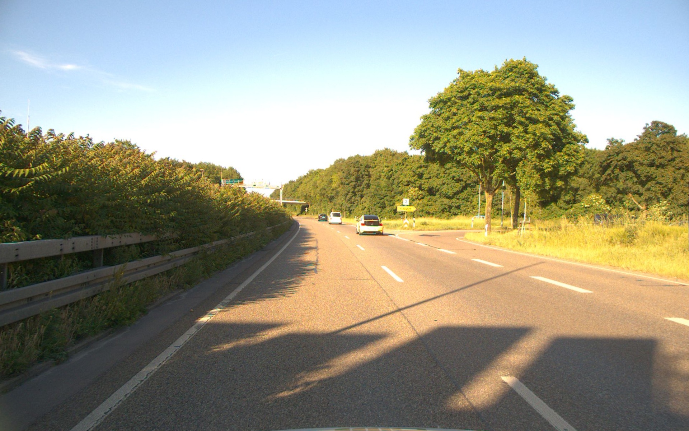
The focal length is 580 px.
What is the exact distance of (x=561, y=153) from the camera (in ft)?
146

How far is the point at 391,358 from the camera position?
646 cm

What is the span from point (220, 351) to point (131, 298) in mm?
2495

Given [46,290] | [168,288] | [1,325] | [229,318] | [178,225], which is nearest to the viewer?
[1,325]

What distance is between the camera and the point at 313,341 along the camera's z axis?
23.8 ft

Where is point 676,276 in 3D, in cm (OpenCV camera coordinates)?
(877, 165, 1557)

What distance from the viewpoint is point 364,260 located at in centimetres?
2002

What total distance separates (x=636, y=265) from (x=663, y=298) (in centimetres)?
680

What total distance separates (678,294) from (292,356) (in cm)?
941

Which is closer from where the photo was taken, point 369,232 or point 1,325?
point 1,325

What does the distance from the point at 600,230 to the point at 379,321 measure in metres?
23.4

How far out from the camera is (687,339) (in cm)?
751

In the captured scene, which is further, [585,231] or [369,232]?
[369,232]

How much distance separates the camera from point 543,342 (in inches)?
287

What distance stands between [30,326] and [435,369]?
4217 mm

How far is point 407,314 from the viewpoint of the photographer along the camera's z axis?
924 cm

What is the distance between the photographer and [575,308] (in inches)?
392

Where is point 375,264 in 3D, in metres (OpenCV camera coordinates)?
(0.82, 1.61, 18.49)

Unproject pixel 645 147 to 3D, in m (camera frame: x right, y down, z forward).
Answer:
(33.45, -6.93, 65.64)

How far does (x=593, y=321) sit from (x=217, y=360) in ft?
18.7

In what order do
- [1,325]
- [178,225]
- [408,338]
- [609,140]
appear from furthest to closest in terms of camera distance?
[609,140]
[178,225]
[408,338]
[1,325]

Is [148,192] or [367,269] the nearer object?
[148,192]

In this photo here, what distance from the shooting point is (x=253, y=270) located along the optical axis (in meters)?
16.0
